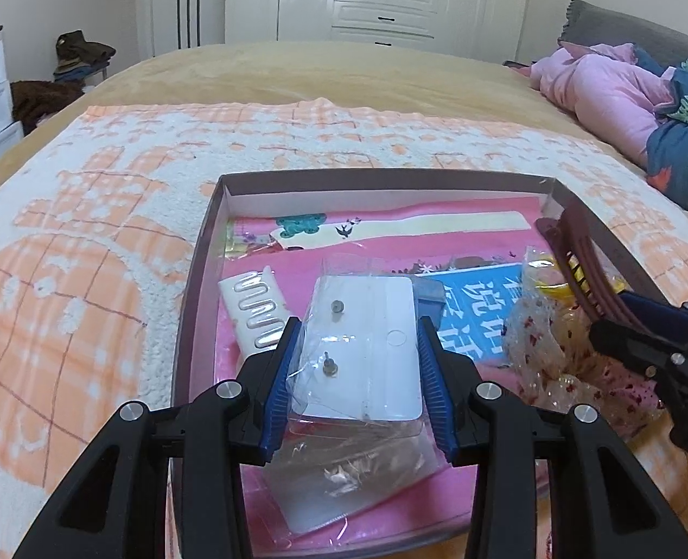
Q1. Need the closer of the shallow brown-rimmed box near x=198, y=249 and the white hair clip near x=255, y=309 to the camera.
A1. The white hair clip.

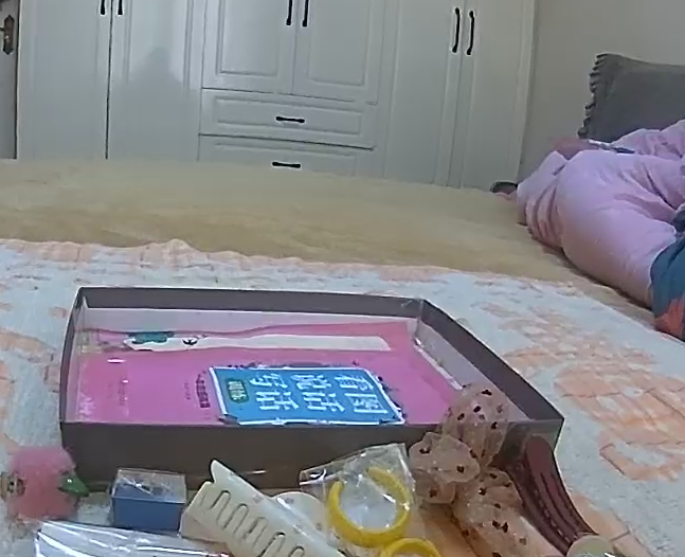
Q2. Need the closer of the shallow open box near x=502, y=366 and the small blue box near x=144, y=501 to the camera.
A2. The small blue box.

